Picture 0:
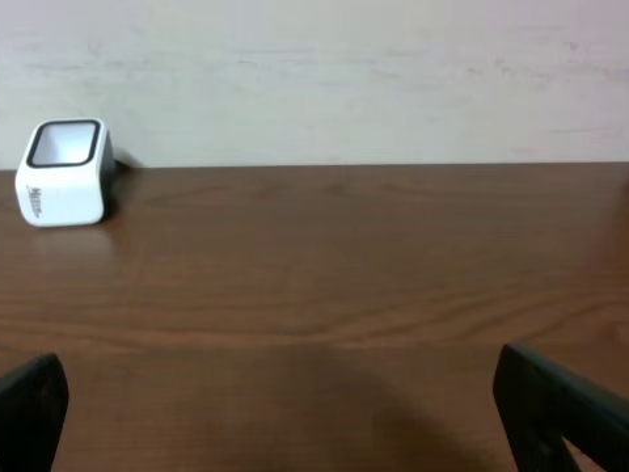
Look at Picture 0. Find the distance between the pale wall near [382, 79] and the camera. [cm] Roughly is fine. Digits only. 57
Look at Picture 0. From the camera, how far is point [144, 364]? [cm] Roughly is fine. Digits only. 30
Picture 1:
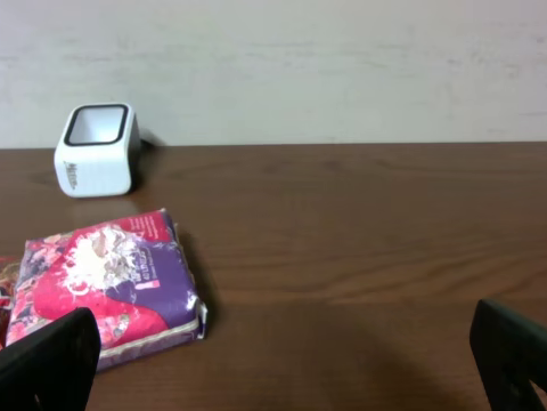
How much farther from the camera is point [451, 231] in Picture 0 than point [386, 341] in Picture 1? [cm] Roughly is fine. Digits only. 19
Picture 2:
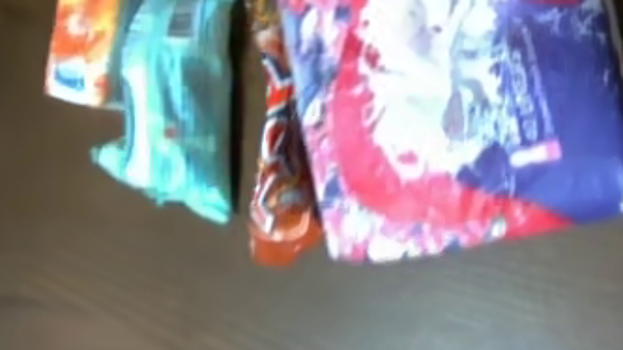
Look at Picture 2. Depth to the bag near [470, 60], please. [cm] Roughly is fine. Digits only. 20
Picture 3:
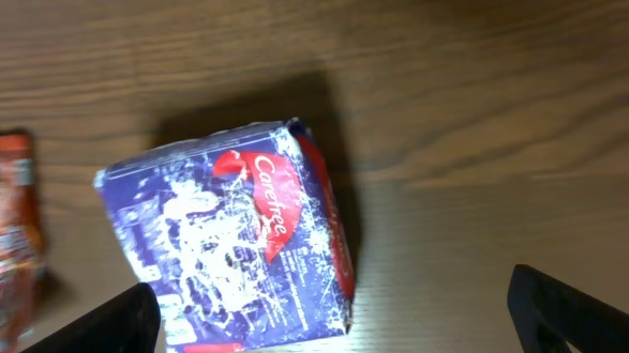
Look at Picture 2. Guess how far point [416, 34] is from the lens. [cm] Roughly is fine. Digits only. 21
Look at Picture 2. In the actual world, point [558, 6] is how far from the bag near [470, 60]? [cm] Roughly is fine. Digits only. 3
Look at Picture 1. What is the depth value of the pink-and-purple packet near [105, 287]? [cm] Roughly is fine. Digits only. 25
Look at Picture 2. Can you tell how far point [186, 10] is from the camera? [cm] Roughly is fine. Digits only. 31
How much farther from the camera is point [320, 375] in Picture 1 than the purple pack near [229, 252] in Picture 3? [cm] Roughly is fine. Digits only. 8
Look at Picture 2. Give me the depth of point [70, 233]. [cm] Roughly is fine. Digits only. 40
